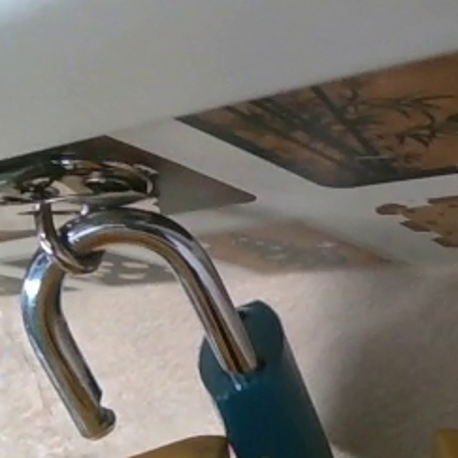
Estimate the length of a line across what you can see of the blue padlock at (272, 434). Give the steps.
Physical size ≈ 1.1 cm
Edges: (234, 450), (318, 416)
Apparent size = √((318 - 234)² + (450 - 416)²) = 91 px
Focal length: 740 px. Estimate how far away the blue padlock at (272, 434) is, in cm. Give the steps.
Depth = focal length · physical size / apparent size = 740 · 1.1 / 91 = 8.9 cm
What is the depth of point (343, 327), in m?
0.117
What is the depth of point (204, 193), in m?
0.081
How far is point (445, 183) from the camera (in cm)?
7.6
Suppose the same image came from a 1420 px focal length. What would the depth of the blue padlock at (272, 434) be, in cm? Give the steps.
Depth = focal length · physical size / apparent size = 1420 · 1.1 / 91 = 17.2 cm
